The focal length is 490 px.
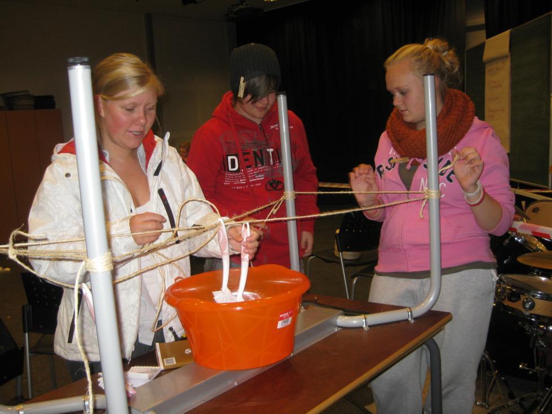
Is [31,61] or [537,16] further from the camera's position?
[31,61]

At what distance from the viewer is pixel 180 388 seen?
35.0 inches

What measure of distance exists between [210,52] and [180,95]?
3.13 ft

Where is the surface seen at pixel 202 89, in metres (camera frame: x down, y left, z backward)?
(-1.98, 1.24, -8.24)

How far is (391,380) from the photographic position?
1431 mm

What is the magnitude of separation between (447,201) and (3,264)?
18.8 ft

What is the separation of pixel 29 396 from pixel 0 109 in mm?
4970

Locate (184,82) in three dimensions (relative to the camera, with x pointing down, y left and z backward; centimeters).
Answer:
(-204, 150, -805)

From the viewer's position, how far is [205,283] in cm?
102

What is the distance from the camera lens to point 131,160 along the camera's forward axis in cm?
138

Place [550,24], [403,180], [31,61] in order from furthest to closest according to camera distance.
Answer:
[31,61], [550,24], [403,180]

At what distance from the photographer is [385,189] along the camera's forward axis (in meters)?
1.54

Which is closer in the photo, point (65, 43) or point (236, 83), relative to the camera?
point (236, 83)

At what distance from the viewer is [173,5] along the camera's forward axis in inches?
279

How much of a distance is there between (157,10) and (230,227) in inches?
277

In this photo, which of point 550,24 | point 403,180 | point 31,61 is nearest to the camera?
point 403,180

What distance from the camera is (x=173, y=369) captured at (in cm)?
103

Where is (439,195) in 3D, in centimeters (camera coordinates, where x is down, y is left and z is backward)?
(-3, -41, -122)

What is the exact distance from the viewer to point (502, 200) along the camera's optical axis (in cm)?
136

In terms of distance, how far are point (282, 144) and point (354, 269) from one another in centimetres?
326

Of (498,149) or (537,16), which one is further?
(537,16)

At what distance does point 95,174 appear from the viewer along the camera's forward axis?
0.65m

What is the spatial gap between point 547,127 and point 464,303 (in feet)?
7.30
